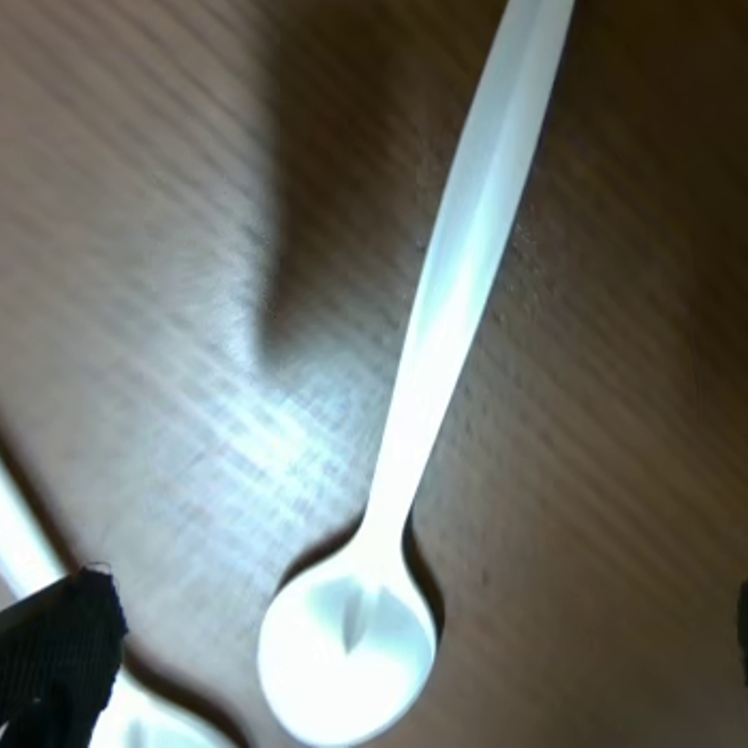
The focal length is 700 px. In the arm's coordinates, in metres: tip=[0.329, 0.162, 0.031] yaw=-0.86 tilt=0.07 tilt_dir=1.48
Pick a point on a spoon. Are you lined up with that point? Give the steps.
Spoon: at (347, 631)
Spot straight below the gripper: (427, 460)
Error right in the picture ≈ -0.017 m
Error up in the picture ≈ -0.042 m
Picture right, in the arm's axes = (cos(yaw), sin(yaw)) = (cos(-0.86), sin(-0.86)) = (0.652, -0.758)
Picture up, in the arm's axes = (-sin(yaw), cos(yaw)) = (0.758, 0.652)
Move = error right × picture right + error up × picture up = -0.017 × (0.652, -0.758) + (-0.042) × (0.758, 0.652) = (-0.043, -0.014) m
Goal = tip + move = (0.329, 0.162) + (-0.043, -0.014) = (0.286, 0.148) m
Length of the move = √((-0.043)² + (-0.014)²) = 0.045 m
Lined up (within 0.02 m)? 0.045 ≥ 0.02, so no
